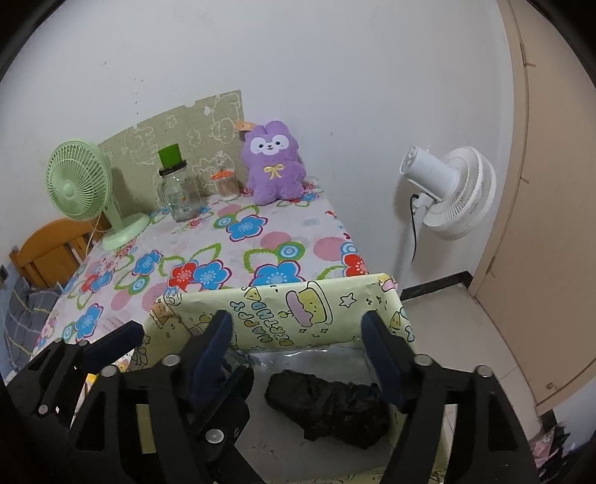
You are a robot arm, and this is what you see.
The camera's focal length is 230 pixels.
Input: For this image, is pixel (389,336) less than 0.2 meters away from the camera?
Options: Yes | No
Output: Yes
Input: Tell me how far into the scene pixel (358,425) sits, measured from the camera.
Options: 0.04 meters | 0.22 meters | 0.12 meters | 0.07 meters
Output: 0.12 meters
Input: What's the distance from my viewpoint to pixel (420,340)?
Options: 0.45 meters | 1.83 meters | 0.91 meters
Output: 0.91 meters
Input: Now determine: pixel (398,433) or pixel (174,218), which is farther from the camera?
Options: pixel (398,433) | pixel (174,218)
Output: pixel (174,218)
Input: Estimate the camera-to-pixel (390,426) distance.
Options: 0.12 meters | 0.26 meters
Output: 0.12 meters
